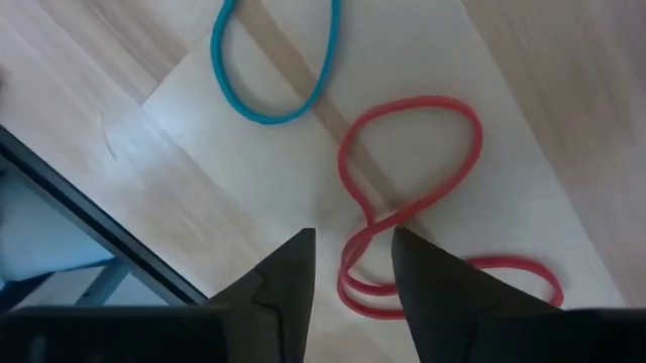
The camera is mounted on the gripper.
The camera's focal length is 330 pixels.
- What's the depth of the point at column 206, row 86 in this frame?
- Its depth is about 0.086m.
- What's the depth of the point at column 620, row 169 in this frame?
- Its depth is about 0.080m.
- What's the depth of the point at column 202, row 243 in this frame?
- Its depth is about 0.122m.
- What's the depth of the point at column 80, row 158 in this frame?
- Its depth is about 0.109m.
- What's the depth of the point at column 453, row 252 in this frame?
- Its depth is about 0.104m.
- What's the depth of the point at column 386, row 249 in this frame?
- Its depth is about 0.108m.
- How far does the point at column 57, row 188 lie from the point of view of this shot?
- About 0.115m.
- How far apart are the point at column 453, row 252 and the point at column 386, row 249 in real space, point to point?
- Straight line: 0.021m.
